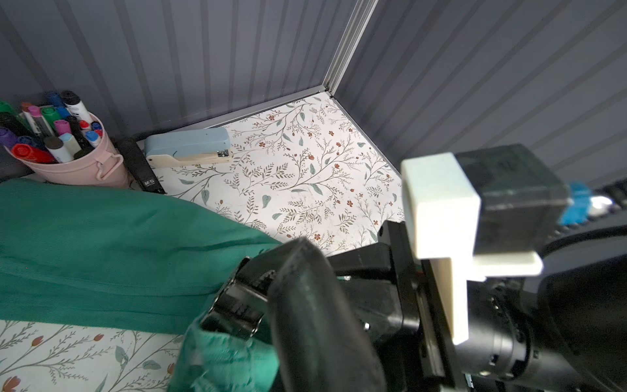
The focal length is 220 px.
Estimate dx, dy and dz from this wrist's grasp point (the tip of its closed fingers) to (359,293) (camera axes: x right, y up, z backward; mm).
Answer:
(26, -2, -31)

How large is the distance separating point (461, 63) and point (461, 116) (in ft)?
0.37

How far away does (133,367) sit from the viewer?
29.7cm

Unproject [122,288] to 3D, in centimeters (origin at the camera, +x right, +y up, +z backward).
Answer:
(-28.0, -12.7, -32.2)

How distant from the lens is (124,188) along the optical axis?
368 mm

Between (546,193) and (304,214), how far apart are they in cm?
44.0

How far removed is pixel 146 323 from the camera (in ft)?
1.04

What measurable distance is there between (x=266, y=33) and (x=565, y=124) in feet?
2.06

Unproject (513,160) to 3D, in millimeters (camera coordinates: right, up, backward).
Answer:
(70, 12, -77)

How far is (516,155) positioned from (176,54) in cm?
48.3

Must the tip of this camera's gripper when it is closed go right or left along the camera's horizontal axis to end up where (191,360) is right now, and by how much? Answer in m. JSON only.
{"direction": "left", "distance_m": 0.047}

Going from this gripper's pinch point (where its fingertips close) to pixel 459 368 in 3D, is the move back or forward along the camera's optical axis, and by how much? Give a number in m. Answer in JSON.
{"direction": "back", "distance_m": 0.027}

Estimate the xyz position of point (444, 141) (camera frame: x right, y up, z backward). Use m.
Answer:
(0.358, 0.140, -0.600)

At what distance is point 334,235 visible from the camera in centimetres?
49.9

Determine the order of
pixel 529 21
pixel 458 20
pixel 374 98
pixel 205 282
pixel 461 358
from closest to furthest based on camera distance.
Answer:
pixel 461 358 < pixel 205 282 < pixel 529 21 < pixel 458 20 < pixel 374 98

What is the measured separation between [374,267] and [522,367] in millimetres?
103

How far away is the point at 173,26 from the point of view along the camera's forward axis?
1.135ft

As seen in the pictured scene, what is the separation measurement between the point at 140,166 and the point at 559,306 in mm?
510

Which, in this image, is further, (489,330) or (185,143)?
(185,143)

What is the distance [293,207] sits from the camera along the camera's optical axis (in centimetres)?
49.3

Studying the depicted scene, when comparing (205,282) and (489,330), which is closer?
(489,330)

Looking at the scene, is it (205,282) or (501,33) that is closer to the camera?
(205,282)

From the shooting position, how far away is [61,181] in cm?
29.5

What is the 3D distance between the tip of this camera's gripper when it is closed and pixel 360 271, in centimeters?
5.4

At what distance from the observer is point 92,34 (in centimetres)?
29.3

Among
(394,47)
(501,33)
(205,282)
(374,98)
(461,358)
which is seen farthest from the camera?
(374,98)

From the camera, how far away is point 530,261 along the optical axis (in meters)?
0.08
